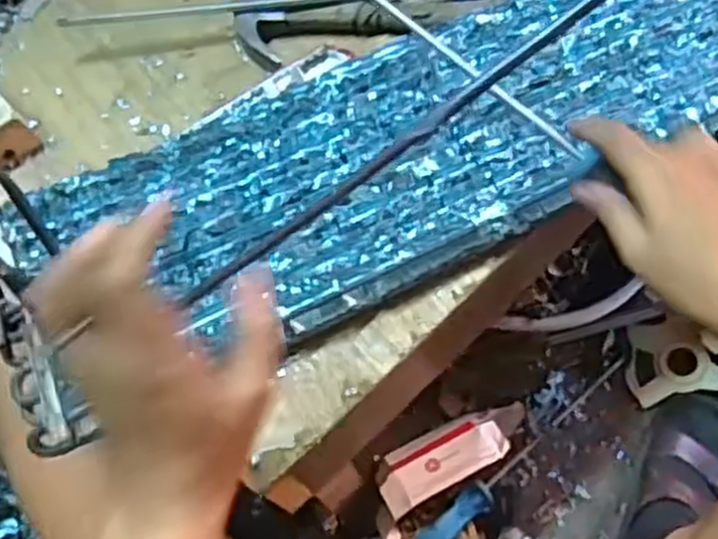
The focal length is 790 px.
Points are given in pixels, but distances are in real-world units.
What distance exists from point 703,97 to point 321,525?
516 mm

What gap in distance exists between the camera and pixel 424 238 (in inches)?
19.96

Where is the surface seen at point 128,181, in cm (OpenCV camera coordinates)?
(-14.9, -5.8, 53.5)

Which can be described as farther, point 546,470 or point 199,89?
point 546,470

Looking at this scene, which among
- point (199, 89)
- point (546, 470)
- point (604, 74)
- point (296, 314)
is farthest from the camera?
point (546, 470)

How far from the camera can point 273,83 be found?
571 millimetres

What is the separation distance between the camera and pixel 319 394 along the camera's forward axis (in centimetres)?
49.5

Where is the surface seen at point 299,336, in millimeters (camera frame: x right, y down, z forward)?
(-35, 41, 491)

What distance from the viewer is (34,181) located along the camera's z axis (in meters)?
0.577

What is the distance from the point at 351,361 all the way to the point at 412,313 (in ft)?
0.163

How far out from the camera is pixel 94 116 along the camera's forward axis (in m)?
0.597

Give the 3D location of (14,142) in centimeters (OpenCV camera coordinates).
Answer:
(-23.7, -8.8, 57.4)

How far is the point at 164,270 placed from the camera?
513 millimetres

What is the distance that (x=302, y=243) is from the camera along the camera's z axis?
20.23 inches

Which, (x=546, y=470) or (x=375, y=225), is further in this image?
(x=546, y=470)

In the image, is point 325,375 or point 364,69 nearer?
point 325,375

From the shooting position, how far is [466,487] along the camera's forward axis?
75.4 cm

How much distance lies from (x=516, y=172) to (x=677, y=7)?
18.8 cm

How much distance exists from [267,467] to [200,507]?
0.124 meters

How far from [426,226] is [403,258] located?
2.7cm

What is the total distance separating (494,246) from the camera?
1.681 feet

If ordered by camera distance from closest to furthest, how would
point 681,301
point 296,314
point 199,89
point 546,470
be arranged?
point 681,301
point 296,314
point 199,89
point 546,470

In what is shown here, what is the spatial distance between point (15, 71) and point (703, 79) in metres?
0.506
